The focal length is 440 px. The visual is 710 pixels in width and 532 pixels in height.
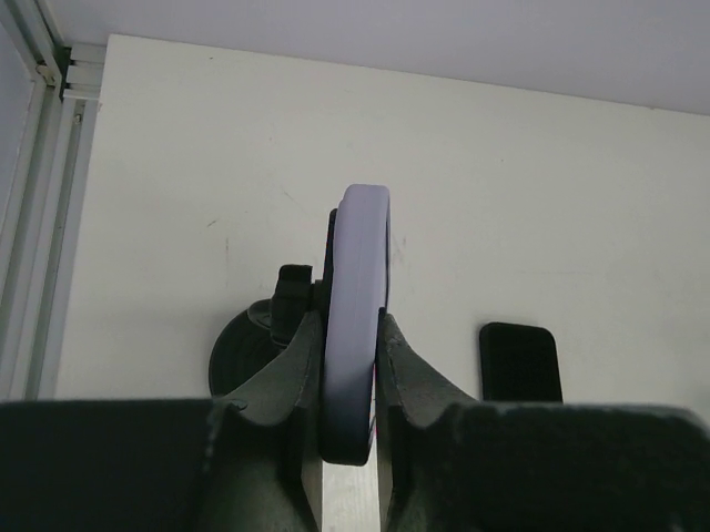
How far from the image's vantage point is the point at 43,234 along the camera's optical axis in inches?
15.12

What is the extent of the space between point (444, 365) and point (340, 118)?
281 millimetres

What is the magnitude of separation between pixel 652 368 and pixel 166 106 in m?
0.558

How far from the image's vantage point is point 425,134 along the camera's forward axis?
491 millimetres

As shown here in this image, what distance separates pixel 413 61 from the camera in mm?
511

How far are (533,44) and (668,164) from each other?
0.259 meters

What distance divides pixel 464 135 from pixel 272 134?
22.1 centimetres

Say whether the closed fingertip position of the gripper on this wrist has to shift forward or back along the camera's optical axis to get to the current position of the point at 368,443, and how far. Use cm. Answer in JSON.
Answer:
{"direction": "back", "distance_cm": 4.4}

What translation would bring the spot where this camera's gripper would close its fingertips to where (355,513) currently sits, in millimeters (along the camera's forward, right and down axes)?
(177, 0, 165)

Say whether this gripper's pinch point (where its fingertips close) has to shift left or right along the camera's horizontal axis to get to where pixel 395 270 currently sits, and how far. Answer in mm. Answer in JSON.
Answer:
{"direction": "right", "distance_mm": 38}

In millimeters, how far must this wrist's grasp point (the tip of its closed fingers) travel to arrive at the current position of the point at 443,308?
275

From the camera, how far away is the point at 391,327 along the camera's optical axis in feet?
0.416

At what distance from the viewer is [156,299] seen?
0.352 m

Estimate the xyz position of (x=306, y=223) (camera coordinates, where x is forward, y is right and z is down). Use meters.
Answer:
(0.412, -0.048, -0.047)

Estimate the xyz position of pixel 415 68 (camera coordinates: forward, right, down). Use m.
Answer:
(0.520, 0.070, -0.246)

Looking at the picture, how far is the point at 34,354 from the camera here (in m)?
0.332

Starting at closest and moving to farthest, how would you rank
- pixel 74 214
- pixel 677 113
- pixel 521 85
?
pixel 74 214 → pixel 521 85 → pixel 677 113

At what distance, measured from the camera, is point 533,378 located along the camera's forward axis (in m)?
0.394

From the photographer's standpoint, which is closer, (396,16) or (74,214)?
(74,214)

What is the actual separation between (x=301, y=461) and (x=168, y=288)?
1.080 feet

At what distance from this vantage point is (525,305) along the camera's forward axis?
43.5 cm

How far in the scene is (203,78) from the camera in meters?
0.448

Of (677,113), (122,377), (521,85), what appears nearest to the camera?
(122,377)

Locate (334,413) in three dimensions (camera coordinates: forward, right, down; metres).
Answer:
(0.105, -0.006, 0.034)

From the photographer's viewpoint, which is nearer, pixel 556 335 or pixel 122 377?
pixel 122 377

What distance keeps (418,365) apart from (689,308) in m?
0.536

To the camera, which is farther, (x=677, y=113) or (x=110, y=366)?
(x=677, y=113)
